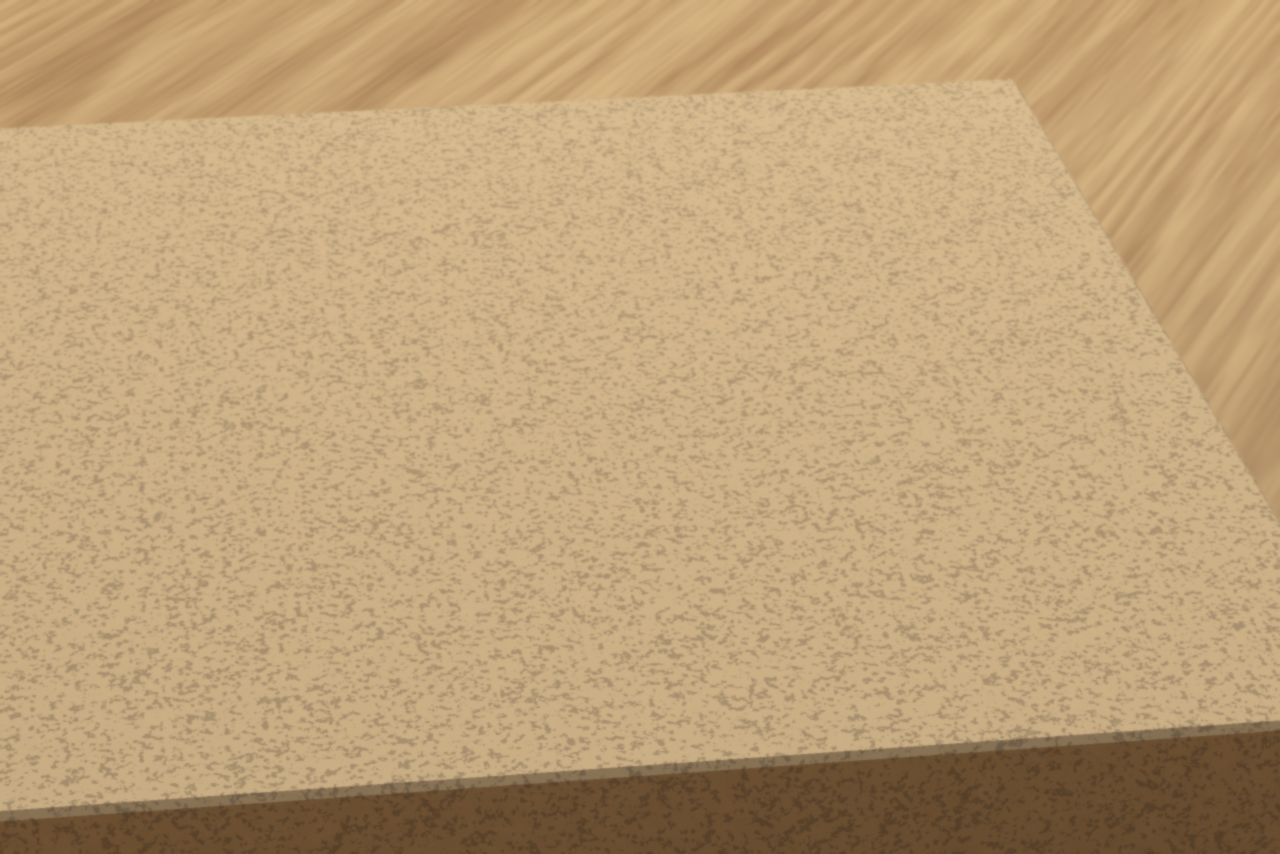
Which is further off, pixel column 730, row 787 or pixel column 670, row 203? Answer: Pixel column 670, row 203 is deeper.
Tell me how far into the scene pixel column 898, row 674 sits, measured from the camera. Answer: Roughly 36.8cm.
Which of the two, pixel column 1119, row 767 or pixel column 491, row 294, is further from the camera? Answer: Pixel column 491, row 294 is the more distant one.
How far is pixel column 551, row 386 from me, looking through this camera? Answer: Approximately 43.1cm.
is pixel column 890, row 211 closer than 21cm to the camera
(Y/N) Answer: N
